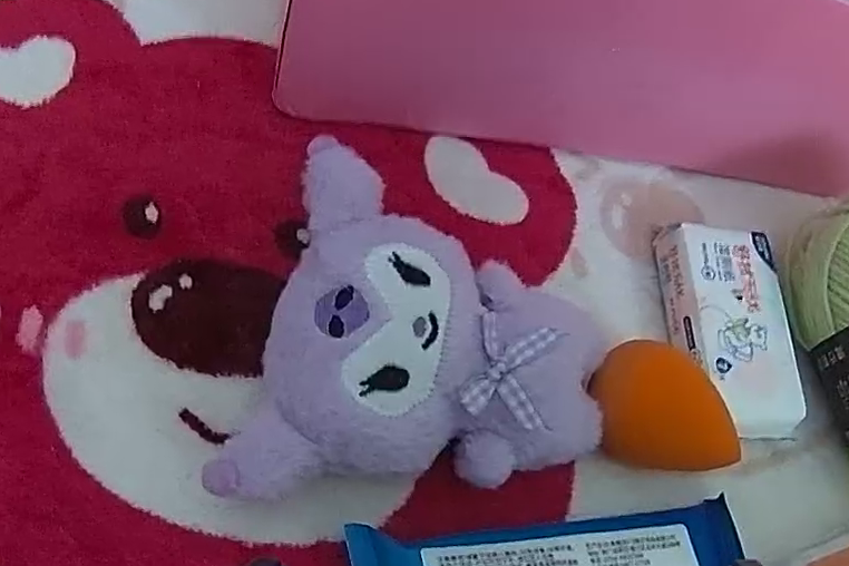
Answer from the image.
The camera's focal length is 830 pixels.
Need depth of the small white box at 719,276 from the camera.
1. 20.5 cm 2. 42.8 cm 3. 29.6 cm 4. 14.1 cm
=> 3
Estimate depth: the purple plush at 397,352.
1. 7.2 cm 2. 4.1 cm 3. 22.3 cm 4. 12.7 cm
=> 3
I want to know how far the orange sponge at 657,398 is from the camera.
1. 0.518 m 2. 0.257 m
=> 2
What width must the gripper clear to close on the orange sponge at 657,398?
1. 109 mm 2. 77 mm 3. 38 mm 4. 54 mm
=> 3
